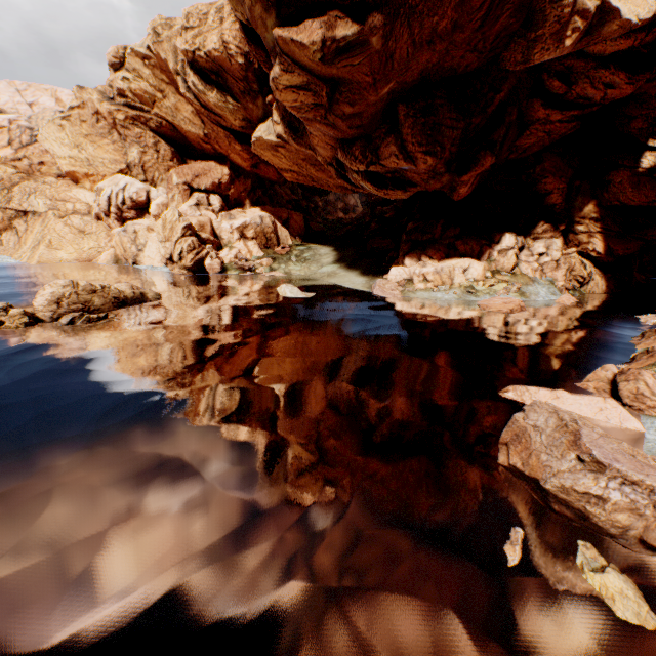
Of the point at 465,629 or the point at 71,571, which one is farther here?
the point at 71,571

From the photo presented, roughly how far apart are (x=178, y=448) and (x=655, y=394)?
18.4 meters

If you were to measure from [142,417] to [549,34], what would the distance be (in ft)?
115

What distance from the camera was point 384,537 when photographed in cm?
788

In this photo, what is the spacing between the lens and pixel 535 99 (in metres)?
29.6

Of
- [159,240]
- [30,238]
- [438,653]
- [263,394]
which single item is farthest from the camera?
[30,238]

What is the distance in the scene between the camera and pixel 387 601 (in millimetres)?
6559

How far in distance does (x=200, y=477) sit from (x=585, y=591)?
31.4 feet

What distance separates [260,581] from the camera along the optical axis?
6.82 metres

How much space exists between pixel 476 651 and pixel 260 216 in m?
53.6

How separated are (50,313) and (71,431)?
52.8ft

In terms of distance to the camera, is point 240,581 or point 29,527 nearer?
point 240,581

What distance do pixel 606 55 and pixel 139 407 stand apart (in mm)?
40576

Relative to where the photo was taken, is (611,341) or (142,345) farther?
(611,341)

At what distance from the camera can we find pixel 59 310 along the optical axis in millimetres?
23547

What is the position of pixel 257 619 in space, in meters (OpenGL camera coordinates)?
(-1.32, -5.49, -6.18)

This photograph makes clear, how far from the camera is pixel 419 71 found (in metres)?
25.1

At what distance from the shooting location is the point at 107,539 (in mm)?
7645

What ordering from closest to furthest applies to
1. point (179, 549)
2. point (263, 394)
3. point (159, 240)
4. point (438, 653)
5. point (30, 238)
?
point (438, 653) → point (179, 549) → point (263, 394) → point (159, 240) → point (30, 238)

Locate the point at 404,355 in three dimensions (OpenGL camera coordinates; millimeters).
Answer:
(4416, -1571, -18969)

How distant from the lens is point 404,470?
1005cm

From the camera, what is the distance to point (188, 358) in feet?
58.0

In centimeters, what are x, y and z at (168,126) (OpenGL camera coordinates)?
(-2627, 3320, -5406)
